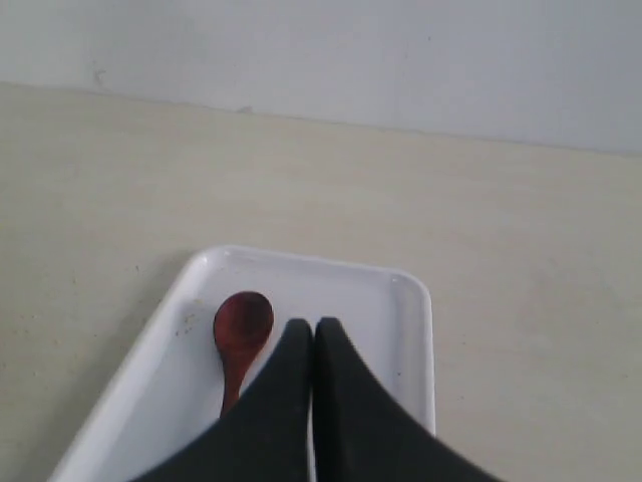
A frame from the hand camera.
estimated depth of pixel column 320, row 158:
23 inches
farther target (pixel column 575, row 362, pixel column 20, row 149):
pixel column 20, row 149
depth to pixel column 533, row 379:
13 inches
